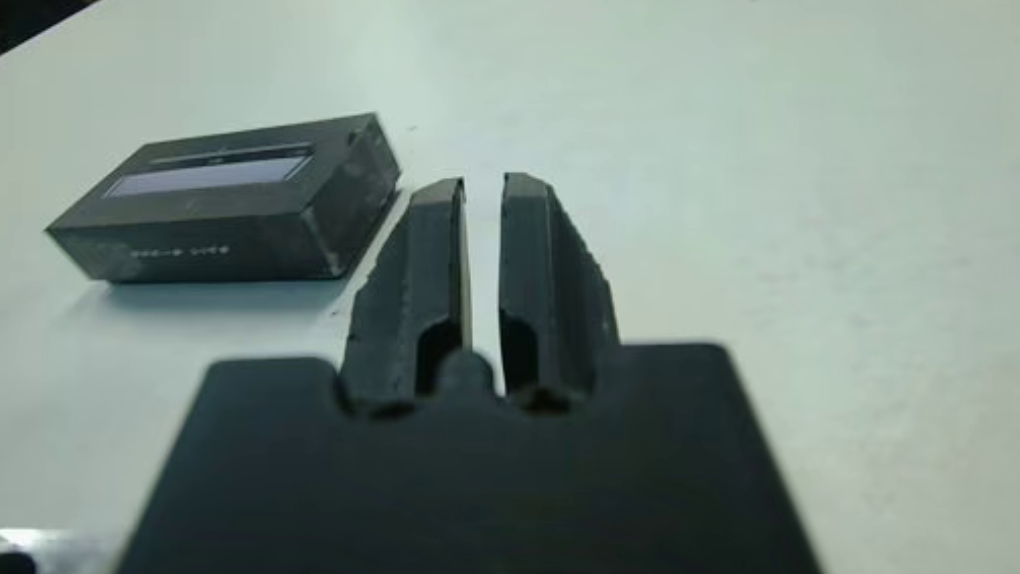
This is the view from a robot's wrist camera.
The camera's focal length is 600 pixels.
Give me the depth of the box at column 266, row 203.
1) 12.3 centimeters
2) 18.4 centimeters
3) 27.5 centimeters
2) 18.4 centimeters
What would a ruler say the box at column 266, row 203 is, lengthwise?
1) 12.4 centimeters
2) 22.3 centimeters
1) 12.4 centimeters
